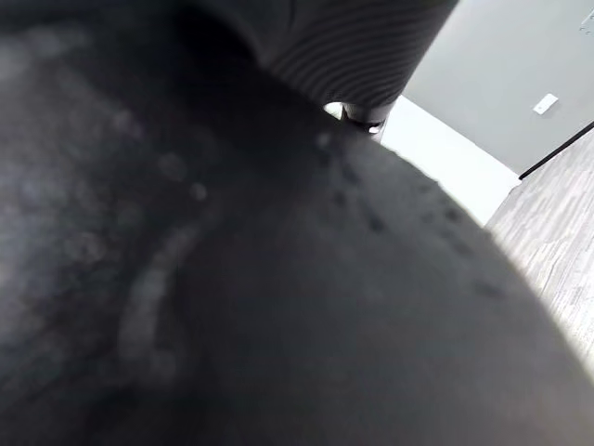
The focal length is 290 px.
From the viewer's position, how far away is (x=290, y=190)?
52 millimetres

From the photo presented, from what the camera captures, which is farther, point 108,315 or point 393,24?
point 393,24

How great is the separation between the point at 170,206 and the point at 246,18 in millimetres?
38

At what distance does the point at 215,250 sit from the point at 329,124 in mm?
35

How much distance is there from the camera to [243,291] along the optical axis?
43 millimetres

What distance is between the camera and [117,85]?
46 millimetres

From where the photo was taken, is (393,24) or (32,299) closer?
(32,299)

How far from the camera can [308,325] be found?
0.043 m

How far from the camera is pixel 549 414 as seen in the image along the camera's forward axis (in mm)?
47

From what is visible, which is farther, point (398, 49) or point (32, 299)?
point (398, 49)

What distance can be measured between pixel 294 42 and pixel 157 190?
0.149 ft

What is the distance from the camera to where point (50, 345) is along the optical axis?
38mm

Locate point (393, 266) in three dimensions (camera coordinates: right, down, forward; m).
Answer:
(0.020, 0.005, 0.052)

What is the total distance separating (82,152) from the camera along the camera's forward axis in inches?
1.71

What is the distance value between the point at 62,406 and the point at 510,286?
0.257 ft

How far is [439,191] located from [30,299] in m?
0.076

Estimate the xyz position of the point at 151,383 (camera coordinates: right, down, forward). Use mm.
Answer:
(-17, 19, 37)

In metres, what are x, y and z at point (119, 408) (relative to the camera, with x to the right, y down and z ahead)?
(-0.020, 0.021, 0.035)

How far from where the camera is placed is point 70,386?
36 millimetres

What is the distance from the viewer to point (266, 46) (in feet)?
0.199
